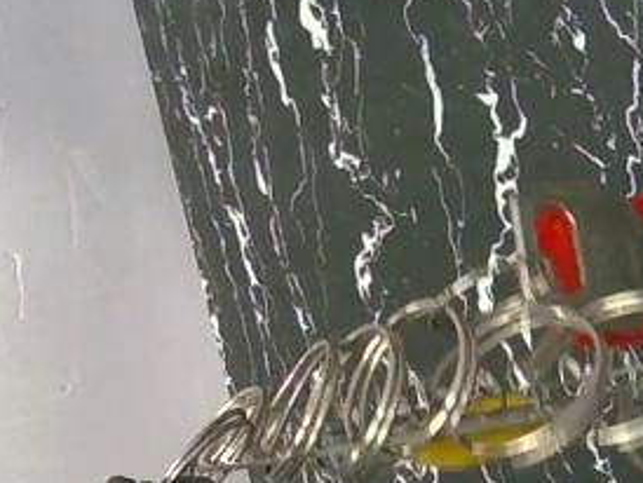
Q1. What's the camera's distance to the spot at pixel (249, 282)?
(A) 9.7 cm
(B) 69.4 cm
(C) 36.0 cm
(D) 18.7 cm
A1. B

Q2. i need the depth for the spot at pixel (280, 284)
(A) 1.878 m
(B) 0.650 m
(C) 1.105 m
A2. B

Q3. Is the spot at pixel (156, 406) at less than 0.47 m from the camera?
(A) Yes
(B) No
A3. B

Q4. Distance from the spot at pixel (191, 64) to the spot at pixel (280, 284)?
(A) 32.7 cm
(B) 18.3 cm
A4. B

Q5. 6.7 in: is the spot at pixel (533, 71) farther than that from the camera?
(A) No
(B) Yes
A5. B

